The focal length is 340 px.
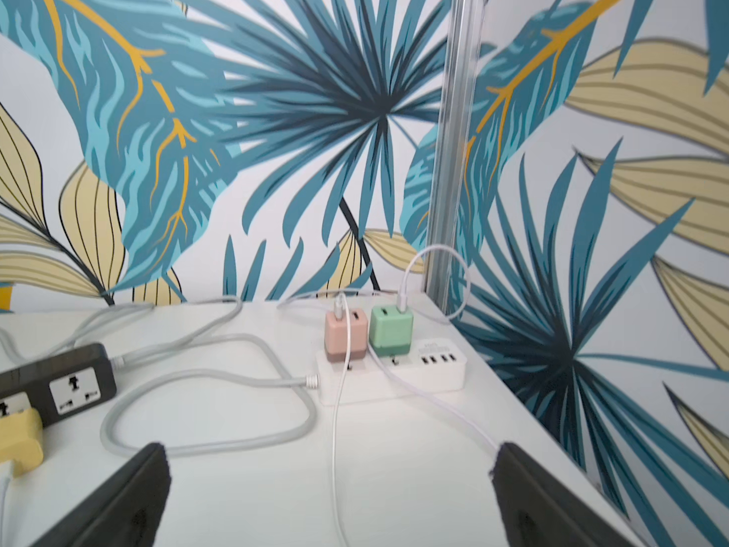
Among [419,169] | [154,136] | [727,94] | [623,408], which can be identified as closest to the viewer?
[727,94]

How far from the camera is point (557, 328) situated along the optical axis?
375 millimetres

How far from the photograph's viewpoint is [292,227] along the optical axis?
0.531 metres

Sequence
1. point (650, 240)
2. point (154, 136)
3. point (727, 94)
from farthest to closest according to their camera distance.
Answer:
point (154, 136), point (650, 240), point (727, 94)

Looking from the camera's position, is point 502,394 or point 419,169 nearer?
point 502,394

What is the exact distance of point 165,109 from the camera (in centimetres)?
43.4

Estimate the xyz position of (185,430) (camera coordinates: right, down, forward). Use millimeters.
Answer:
(-165, 134, 293)

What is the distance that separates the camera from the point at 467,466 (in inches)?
11.43

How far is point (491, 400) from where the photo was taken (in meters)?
0.363

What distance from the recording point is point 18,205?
418 mm

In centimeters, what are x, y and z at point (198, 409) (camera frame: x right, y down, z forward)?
(-16.5, 12.5, 31.7)

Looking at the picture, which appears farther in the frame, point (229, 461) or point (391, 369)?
point (391, 369)

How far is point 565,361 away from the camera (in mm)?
370

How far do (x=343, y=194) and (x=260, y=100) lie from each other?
176mm

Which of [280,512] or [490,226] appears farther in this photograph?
[490,226]

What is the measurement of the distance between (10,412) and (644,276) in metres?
0.531

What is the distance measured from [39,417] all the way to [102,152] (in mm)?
328

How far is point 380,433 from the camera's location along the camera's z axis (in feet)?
1.025

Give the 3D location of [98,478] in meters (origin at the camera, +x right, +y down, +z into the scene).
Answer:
(-0.209, 0.150, 0.244)

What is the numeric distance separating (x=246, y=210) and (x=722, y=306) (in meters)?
0.503

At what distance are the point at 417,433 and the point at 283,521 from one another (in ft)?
0.447

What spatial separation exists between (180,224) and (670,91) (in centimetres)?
54.9

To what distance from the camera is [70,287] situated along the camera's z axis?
468mm
